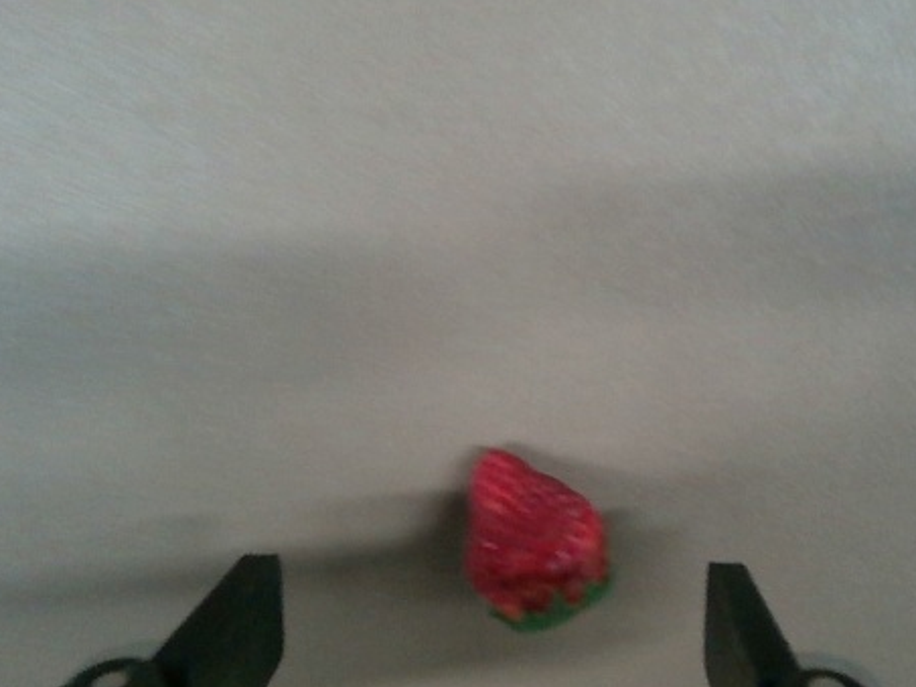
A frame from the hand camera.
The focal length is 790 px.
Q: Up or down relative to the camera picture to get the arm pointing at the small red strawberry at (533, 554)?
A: Up.
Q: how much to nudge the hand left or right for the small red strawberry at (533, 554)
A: Estimate: 8 mm to the right.
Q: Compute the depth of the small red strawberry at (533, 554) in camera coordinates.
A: Depth: 162 mm.
